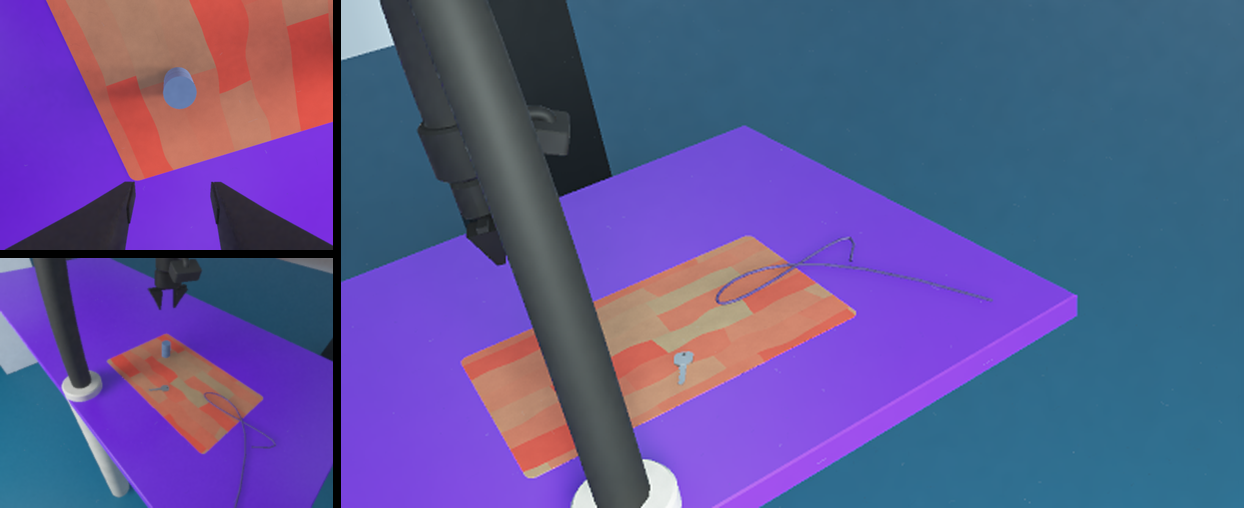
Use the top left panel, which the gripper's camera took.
(1) Distance of pixel <159, 203> relative to the cylinder at <179, 88>? A rough figure will do. Reply in plain English.
Solution: About 0.15 m apart.
(2) Relative to pixel <53, 112>, how far back does pixel <202, 235> sit? A rough figure will do. Reply in plain English.
Solution: The gap is 0.05 m.
(3) How far does pixel <260, 173> sit from pixel <40, 140>? A rough figure will do. Reply in plain English.
Solution: ~0.23 m
